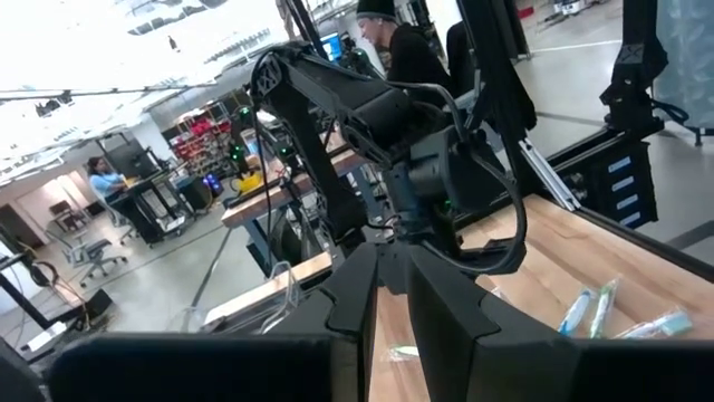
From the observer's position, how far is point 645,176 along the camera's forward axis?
2.303 ft

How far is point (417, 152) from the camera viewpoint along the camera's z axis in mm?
344

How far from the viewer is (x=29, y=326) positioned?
3503mm

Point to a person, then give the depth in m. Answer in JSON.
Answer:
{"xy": [106, 178], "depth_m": 4.939}

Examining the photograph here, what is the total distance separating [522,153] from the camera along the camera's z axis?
663mm

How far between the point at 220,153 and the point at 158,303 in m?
2.684

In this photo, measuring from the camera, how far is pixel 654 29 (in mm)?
622

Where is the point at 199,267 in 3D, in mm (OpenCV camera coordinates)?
(-1687, 668, 3795)

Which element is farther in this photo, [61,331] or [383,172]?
[61,331]

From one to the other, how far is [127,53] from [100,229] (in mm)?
2490

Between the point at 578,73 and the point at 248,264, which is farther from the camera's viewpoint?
the point at 578,73

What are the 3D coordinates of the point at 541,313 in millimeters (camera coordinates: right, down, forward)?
(230, 138, 453)

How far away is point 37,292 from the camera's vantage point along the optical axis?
3785 millimetres

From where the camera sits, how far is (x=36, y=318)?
3.544 meters

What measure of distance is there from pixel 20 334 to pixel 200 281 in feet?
5.809

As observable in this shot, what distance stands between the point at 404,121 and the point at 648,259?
36.2 cm

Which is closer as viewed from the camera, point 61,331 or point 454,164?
point 454,164

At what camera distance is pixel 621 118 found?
0.701 m
